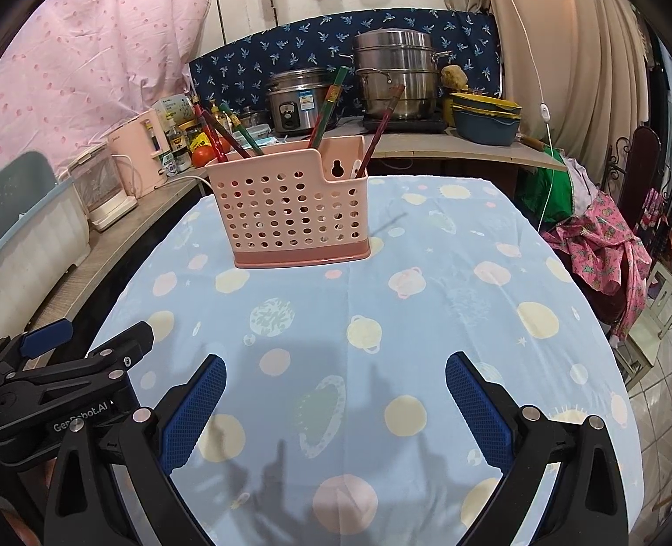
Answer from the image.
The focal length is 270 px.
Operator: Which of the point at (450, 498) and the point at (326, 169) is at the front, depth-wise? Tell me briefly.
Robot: The point at (450, 498), it seems.
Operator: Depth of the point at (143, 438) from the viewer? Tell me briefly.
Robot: 4.8 cm or so.
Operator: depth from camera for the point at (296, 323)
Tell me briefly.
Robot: The depth is 27.4 cm.
